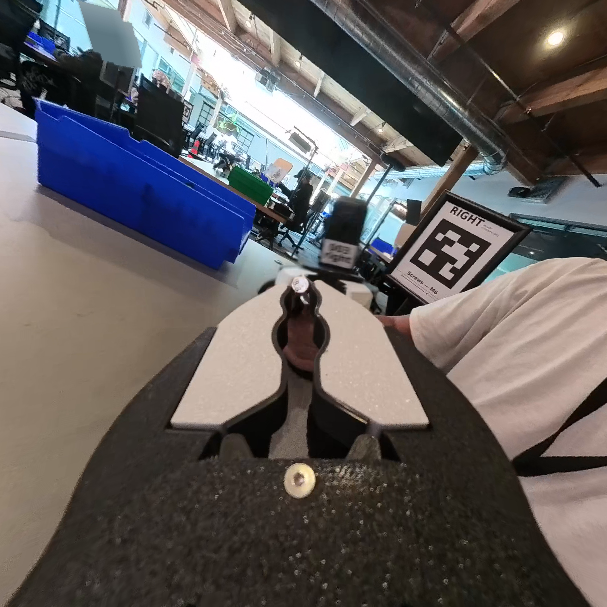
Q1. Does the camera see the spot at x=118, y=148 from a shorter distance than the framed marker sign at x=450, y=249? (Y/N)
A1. Y

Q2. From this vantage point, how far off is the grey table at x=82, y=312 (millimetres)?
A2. In camera coordinates, the grey table at x=82, y=312 has a depth of 217 millimetres.

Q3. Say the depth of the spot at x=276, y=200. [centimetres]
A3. The camera is separated from the spot at x=276, y=200 by 181.1 centimetres.

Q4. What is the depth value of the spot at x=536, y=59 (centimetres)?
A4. From where the picture was taken, the spot at x=536, y=59 is about 272.5 centimetres away.

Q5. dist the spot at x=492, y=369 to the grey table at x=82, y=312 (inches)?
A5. The vector from the spot at x=492, y=369 to the grey table at x=82, y=312 has a length of 18.9 inches.

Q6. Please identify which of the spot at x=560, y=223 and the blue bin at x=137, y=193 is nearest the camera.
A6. Between the spot at x=560, y=223 and the blue bin at x=137, y=193, the lens is nearest to the blue bin at x=137, y=193.

